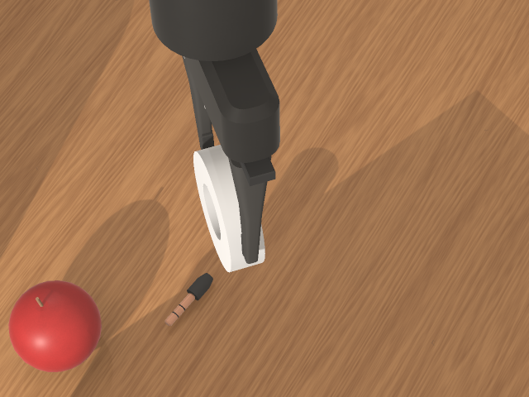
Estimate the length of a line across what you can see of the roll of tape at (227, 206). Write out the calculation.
Physical span ≈ 6.6 cm
Opposite edges: (208, 148), (248, 266)
Span in the image = √((248 - 208)² + (266 - 148)²) = 125 px
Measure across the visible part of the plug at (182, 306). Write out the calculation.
Physical span ≈ 5.0 cm
Opposite edges: (167, 324), (209, 276)
Span in the image = √((209 - 167)² + (324 - 276)²) = 64 px
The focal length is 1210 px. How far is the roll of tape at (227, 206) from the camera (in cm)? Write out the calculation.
Distance from the camera = focal length × physical span / span in the image = 1210 × 6.6 / 125 = 63.9 cm
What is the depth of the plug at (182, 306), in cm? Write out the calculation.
Distance from the camera = focal length × physical span / span in the image = 1210 × 5.0 / 64 = 94.5 cm
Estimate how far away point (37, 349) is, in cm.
87.0
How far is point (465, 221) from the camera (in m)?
0.93
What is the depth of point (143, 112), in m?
1.04
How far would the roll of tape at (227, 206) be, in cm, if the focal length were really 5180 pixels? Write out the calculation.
Distance from the camera = focal length × physical span / span in the image = 5180 × 6.6 / 125 = 273.5 cm
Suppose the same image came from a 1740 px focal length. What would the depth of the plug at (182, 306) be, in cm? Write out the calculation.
Distance from the camera = focal length × physical span / span in the image = 1740 × 5.0 / 64 = 135.9 cm
